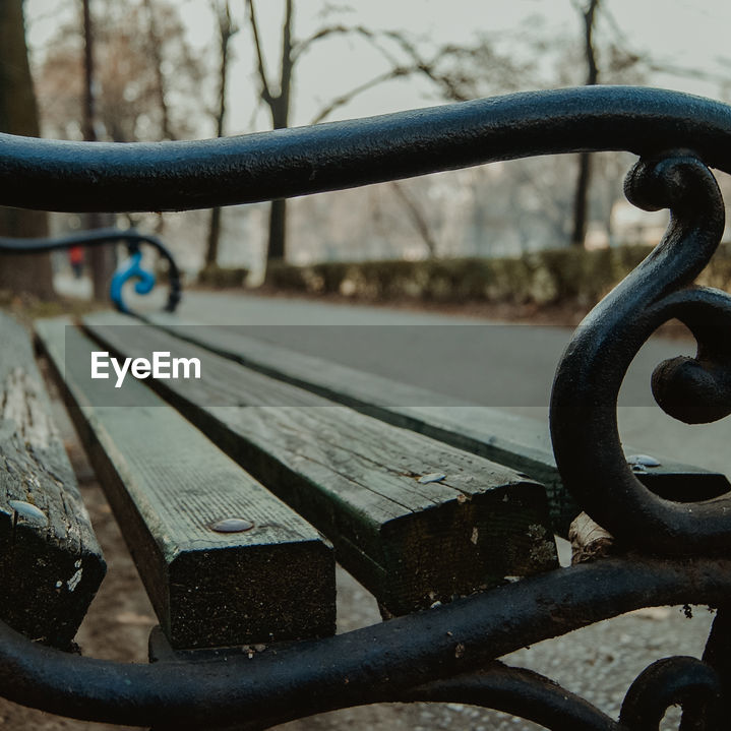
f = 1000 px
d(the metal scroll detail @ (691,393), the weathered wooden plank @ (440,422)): 236 mm
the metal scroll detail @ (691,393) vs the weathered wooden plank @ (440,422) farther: The weathered wooden plank
